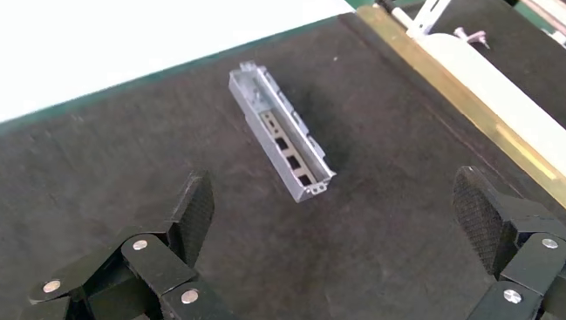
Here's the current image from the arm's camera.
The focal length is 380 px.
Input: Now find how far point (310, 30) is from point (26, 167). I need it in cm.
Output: It's about 29.5 cm.
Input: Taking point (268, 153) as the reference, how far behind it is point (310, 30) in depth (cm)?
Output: Close to 9.3 cm.
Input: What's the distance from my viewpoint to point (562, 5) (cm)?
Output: 40.9 cm from the camera.
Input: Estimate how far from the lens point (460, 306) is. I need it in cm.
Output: The camera is 30.2 cm from point (460, 306).
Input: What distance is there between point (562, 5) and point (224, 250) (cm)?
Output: My estimate is 45.6 cm.
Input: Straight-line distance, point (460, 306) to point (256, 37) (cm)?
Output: The distance is about 32.9 cm.
